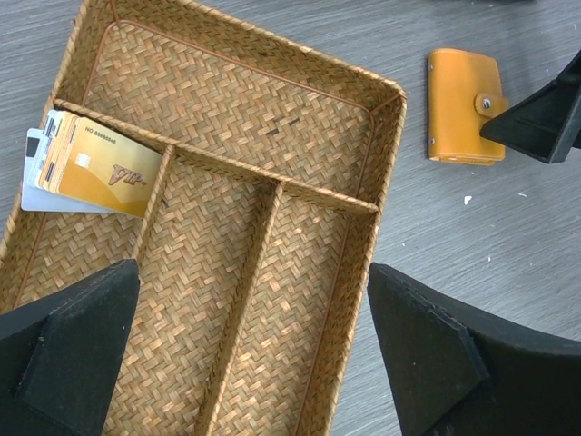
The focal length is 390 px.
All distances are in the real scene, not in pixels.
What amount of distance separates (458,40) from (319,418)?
1.246ft

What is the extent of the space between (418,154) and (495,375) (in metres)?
0.341

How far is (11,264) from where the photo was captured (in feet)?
0.841

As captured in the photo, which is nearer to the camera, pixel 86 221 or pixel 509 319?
pixel 86 221

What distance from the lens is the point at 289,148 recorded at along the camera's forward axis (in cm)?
35.4

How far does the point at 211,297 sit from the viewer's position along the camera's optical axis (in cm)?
32.9

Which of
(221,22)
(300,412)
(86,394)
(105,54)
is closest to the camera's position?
(86,394)

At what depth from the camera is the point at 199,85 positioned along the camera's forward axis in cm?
33.4

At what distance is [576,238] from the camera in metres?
0.435

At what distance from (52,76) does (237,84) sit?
15.3 centimetres

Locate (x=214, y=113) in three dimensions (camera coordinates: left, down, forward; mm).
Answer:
(66, -90, 337)

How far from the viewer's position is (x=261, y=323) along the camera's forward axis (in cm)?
34.0

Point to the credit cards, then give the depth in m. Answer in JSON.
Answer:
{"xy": [91, 163], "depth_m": 0.261}

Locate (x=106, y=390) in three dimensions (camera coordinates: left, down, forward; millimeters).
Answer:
(55, 52, 113)

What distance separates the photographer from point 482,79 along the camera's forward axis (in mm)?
393

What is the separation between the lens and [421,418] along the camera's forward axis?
0.104 metres

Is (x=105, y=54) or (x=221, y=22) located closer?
(x=221, y=22)

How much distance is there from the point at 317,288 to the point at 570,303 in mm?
278
